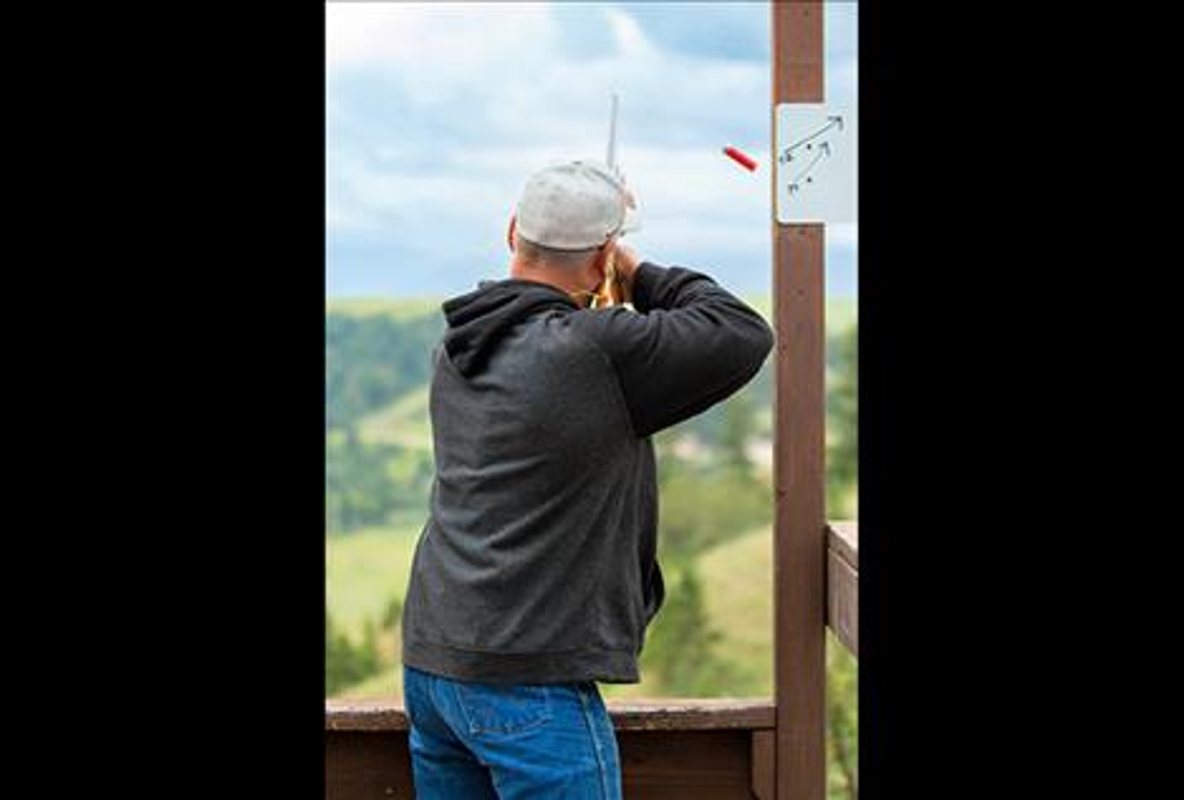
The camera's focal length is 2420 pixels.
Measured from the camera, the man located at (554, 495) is 4.3 metres away.
